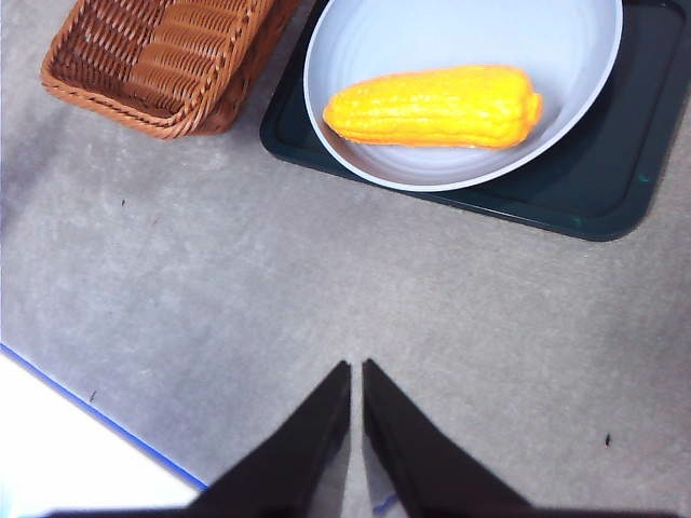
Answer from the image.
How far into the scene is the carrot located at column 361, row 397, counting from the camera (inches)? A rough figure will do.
Not in view

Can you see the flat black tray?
Yes

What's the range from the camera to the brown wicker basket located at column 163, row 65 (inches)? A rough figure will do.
Approx. 17 inches

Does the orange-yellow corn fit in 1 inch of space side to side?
No

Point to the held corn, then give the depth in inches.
Held corn not found

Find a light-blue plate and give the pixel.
column 356, row 44

